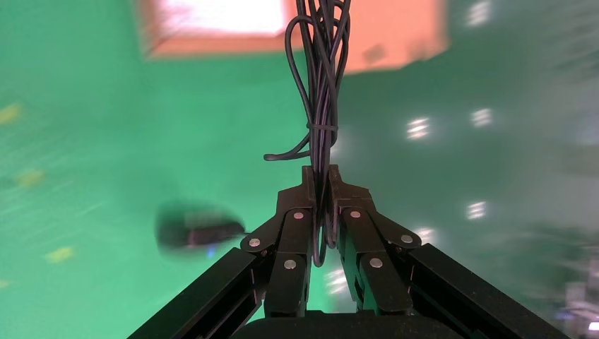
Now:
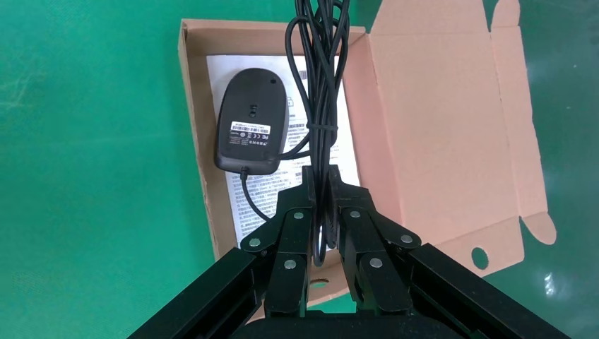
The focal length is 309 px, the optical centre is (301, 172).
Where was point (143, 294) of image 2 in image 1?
[74, 14]
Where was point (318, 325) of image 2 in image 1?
on the gripper
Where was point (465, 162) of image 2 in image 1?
out of view
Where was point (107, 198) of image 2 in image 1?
out of view
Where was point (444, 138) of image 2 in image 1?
out of view
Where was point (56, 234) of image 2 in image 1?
out of view
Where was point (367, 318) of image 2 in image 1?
on the gripper
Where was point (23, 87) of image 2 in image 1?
out of view
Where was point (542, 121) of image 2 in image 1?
out of view
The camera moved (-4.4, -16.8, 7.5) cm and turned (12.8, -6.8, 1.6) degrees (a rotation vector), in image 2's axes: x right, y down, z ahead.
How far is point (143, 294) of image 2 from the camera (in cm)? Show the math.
Same point in image 1: (74, 14)
Lens distortion: small
With the camera's turn undone = (74, 14) rotated by (-12.8, 6.8, -1.6) degrees = (138, 106)
Disparity in y = 106 - 294 = -188 px
Pixels from centre = 106 - 172 = -66 px
Depth = (focal length * move down - pixels from centre * move ahead) / disparity = (309 * (-16.8) - (-66) * 7.5) / (-188) = (-5191.2 - (-495)) / (-188) = -4696.2 / (-188) = 25.0 cm
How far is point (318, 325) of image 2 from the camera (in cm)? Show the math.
Same point in image 1: it moves with the camera, so can't triangulate
Depth by eye: about 6.7 cm
